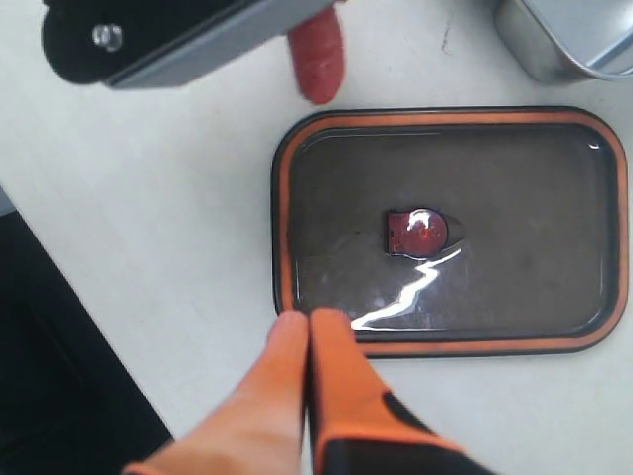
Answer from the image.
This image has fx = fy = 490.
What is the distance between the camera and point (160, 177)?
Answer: ~307 mm.
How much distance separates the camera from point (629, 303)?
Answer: ~325 mm.
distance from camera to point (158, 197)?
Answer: ~307 mm.
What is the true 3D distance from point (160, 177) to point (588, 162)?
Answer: ~274 mm.
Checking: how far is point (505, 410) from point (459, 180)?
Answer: ~152 mm.
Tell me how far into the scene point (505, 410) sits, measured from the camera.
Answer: ~324 mm.
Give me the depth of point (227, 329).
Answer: ~313 mm.
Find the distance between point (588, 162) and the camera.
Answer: ~317 mm.
